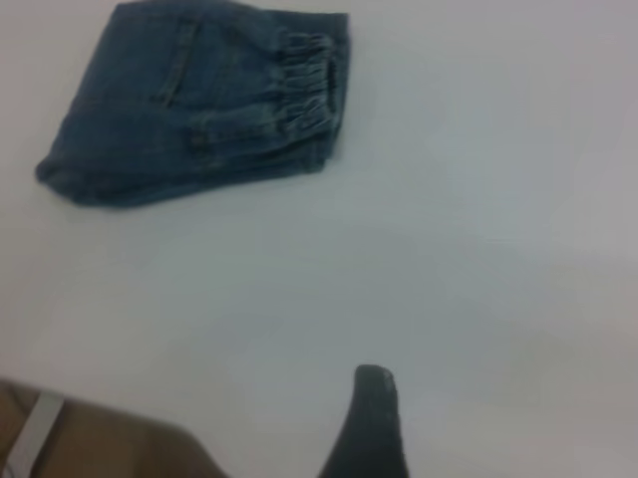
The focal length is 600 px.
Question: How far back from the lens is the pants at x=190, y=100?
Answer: 55.6 centimetres

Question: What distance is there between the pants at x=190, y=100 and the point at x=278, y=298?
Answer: 21.1 centimetres

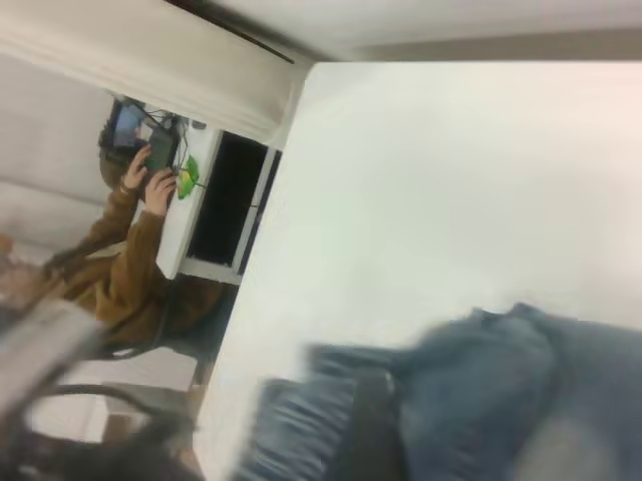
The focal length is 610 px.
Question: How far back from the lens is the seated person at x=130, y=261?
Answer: 187.5 centimetres

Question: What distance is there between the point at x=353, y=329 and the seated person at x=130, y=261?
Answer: 140.3 centimetres

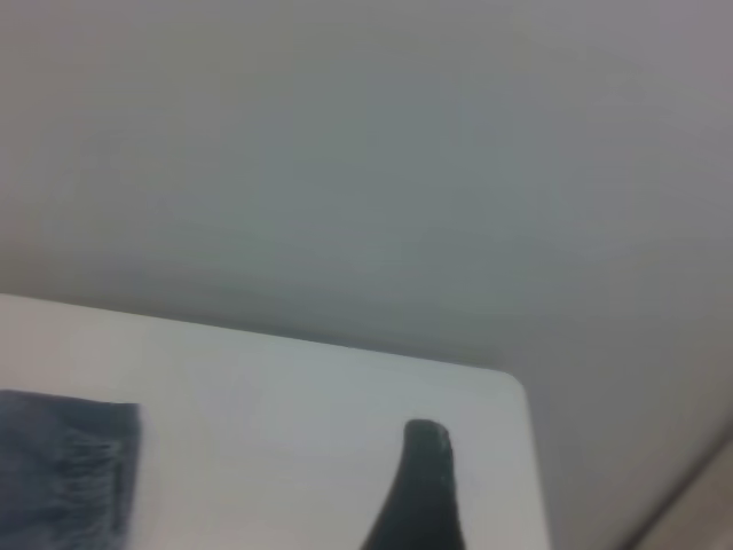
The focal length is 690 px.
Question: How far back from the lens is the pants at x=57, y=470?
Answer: 67.8 centimetres

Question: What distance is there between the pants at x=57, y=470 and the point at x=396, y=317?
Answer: 42.0 centimetres

